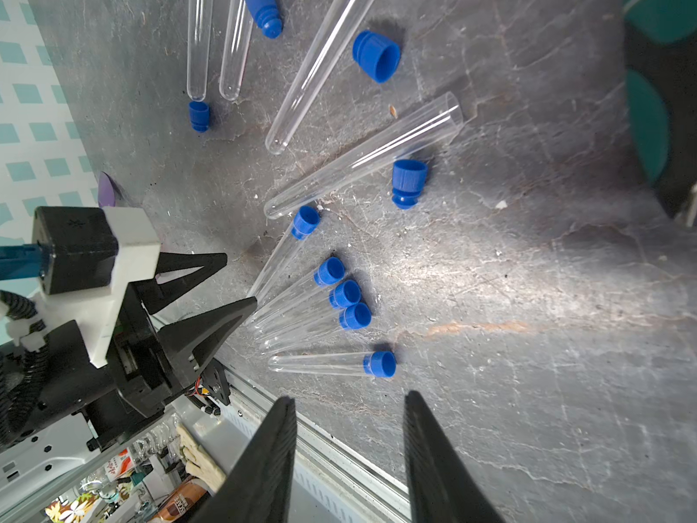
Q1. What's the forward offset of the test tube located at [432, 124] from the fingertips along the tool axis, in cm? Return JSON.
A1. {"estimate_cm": 8.4}

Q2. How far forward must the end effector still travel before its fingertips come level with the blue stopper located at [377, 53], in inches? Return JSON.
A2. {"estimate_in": 3.5}

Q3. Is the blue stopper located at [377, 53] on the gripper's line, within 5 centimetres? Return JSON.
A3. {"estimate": false}

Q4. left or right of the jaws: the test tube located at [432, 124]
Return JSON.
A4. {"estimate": "right"}

